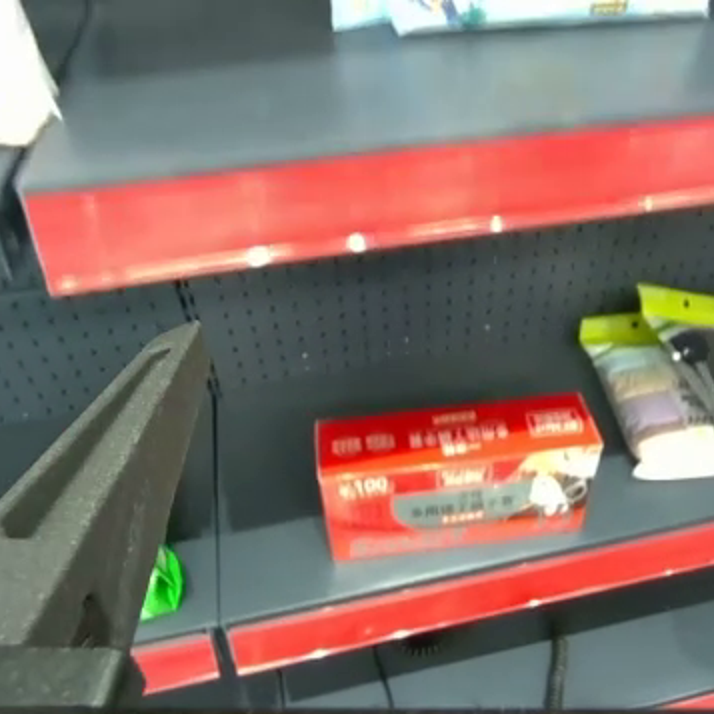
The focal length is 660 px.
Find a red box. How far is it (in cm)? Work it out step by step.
Pixel: (461, 477)
Opposite edges: (320, 492), (598, 459)
Size in pixels = sqrt((598 - 320)**2 + (492 - 459)**2) = 280 px
Real size ~ 23.5 cm
Depth = focal length * real size / size in pixels = 660 * 23.5 / 280 = 55.4 cm
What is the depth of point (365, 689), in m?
0.894
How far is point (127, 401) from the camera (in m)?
0.106
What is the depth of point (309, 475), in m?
0.696
